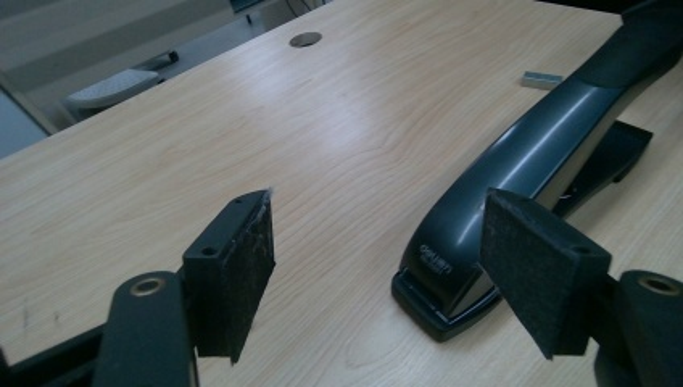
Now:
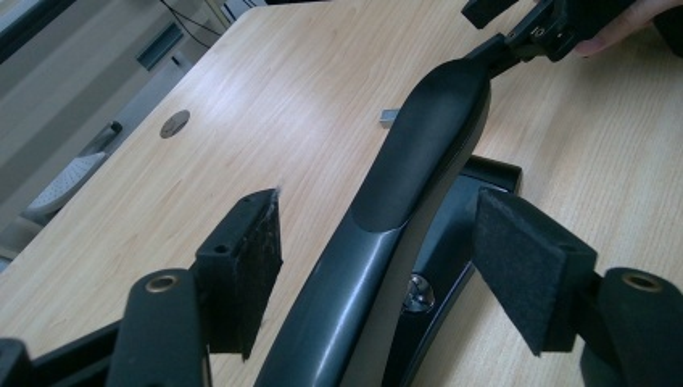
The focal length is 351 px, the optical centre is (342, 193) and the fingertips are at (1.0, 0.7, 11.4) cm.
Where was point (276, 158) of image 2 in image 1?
[412, 84]
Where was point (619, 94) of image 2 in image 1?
out of view
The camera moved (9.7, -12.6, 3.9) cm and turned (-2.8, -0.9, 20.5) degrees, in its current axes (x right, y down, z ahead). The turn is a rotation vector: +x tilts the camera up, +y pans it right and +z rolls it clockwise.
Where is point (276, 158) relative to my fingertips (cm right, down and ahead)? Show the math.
In image 1: (412, 84)
Lens distortion: small
Without the rotation = (412, 84) rotated by (2.8, 0.9, -20.5) degrees = (372, 46)
Parallax in y = 46 − 158 = -112 px
Pixels from centre = 46 − 193 = -147 px
Depth = (focal length × move down − pixels from centre × move ahead) / parallax = (351 × (-12.6) − (-147) × 3.9) / (-112) = (-4422.6 − (-573.3)) / (-112) = -3849.3 / (-112) = 34.4 cm
Right of the camera = (x − centre x) × depth / focal length = (276 − 342) × 34.4 / 351 = -6.5 cm
Down from the camera = (y − centre y) × depth / focal length = (158 − 193) × 34.4 / 351 = -3.4 cm
From the fingertips = (right, down, depth) − fingertips = (-6.5, -3.4, 34.4) − (1.0, 0.7, 11.4) = (-7.5, -4.1, 23.0) cm
If I closed now, would that point be between the fingertips? no
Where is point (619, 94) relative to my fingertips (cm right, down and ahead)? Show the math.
In image 1: out of view, so can't triangulate
Estimated depth ≈ 23.1 cm
Right of the camera ≈ 18.5 cm
Down from the camera ≈ -6.6 cm
From the fingertips = (right, down, depth) − fingertips = (18.5, -6.6, 23.1) − (1.0, 0.7, 11.4) = (17.5, -7.3, 11.7) cm
If I closed now, would that point be between the fingertips? no
